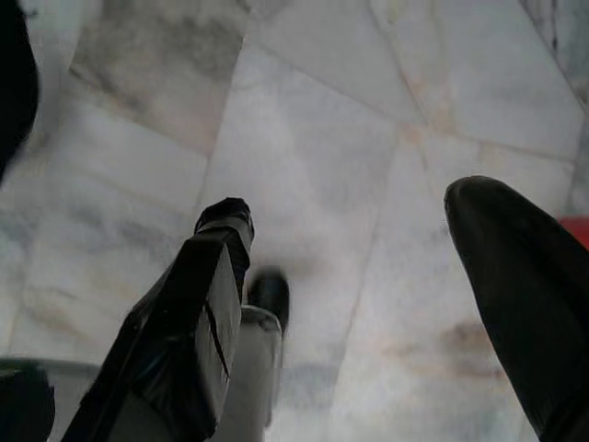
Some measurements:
Tell me how far into the scene the surface at [322, 27] sits, measured from the camera.
669mm, roughly.
dist the surface at [197, 92] to the surface at [418, 412]?
roughly 690mm
Which one is deeper in the image, the surface at [519, 370] or the surface at [378, 188]?
Probably the surface at [378, 188].
The surface at [197, 92] — depth?
Approximately 667mm.
Depth of the surface at [418, 412] from the viewer?
That's 648mm.
